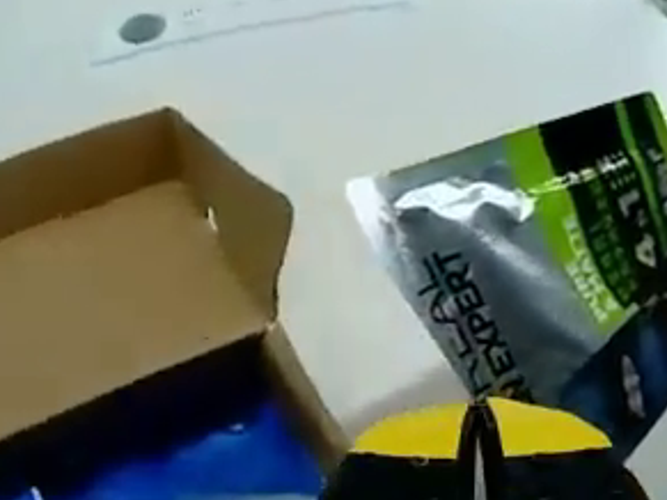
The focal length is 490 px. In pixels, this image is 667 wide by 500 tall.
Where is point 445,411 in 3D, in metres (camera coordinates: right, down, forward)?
(0.023, 0.036, 0.102)

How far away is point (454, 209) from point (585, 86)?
14.06 inches

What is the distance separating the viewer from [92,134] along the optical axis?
0.23 meters

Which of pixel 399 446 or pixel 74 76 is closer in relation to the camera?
pixel 399 446

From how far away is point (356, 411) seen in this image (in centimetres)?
22.6

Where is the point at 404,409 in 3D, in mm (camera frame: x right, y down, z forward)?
(31, 78, 228)

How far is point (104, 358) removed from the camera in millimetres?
145

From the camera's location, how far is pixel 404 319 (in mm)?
253

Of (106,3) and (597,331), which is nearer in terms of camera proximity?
(597,331)

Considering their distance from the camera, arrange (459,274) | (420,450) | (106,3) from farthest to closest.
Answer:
(106,3)
(459,274)
(420,450)

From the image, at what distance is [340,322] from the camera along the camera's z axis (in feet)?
0.82

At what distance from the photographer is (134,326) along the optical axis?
0.518ft

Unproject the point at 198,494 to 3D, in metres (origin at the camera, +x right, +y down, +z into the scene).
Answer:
(-0.052, 0.082, 0.148)

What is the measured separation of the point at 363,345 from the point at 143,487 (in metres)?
0.13

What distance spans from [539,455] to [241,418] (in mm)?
114

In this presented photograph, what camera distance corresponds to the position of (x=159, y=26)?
354mm

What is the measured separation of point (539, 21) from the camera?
44.2cm

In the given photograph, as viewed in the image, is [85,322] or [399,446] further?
[85,322]

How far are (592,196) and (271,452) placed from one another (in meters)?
0.15

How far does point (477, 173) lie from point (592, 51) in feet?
1.36

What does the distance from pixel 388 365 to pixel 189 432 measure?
0.11 m

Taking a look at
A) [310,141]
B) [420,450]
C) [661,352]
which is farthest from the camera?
[310,141]

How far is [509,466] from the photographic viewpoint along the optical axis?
7.5 cm
